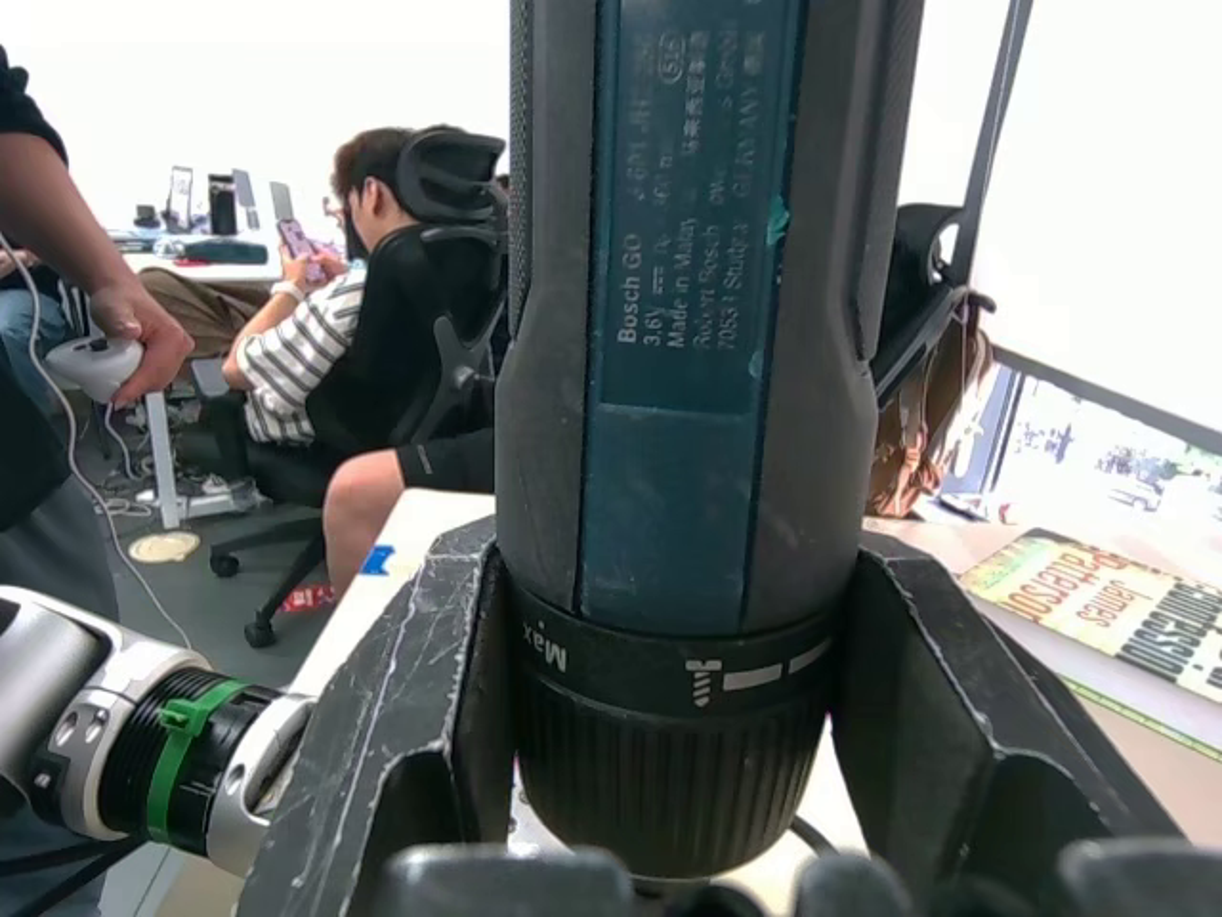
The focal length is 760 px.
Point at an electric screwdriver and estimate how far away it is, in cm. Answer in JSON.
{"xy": [684, 390], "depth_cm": 6.2}
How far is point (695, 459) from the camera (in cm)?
6.3
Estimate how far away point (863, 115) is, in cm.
6.0
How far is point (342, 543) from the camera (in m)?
1.223
